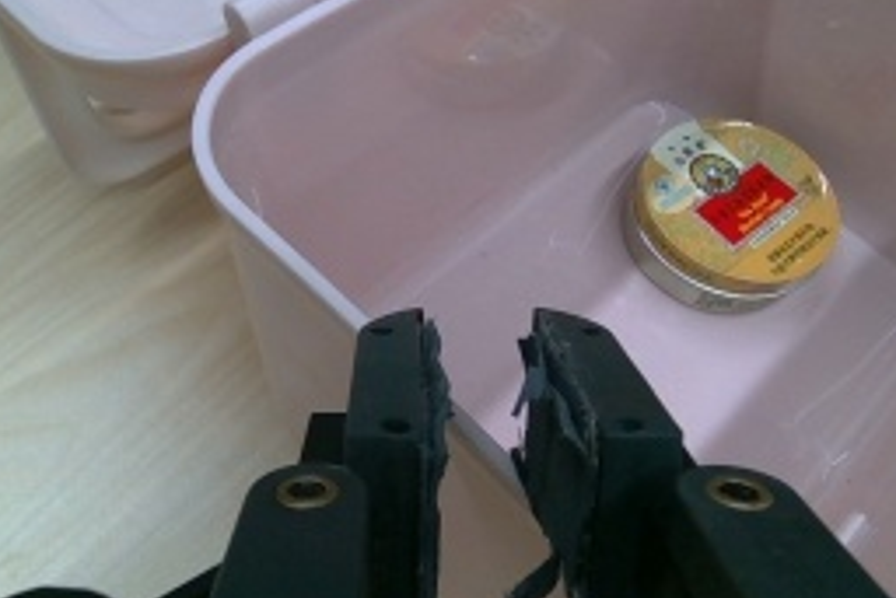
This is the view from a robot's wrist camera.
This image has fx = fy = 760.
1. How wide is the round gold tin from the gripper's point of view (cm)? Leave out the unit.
6.8
